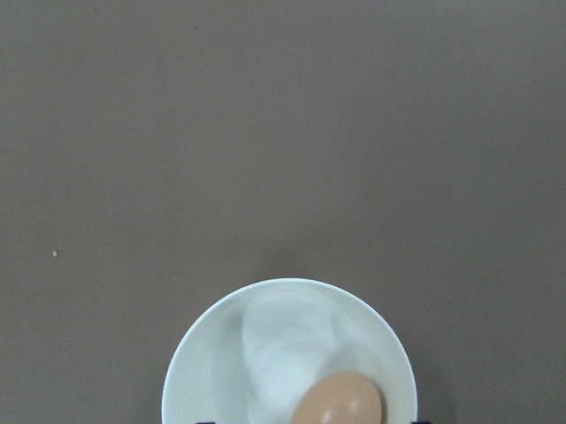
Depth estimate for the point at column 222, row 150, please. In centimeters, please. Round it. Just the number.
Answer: 24
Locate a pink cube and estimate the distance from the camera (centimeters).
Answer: No pink cube in this image
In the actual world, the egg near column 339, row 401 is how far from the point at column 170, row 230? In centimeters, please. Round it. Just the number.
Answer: 13
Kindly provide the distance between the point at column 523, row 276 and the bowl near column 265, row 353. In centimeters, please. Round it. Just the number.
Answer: 16
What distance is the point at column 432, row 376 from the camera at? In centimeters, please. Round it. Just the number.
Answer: 24
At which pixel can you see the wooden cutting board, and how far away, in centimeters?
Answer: No wooden cutting board visible
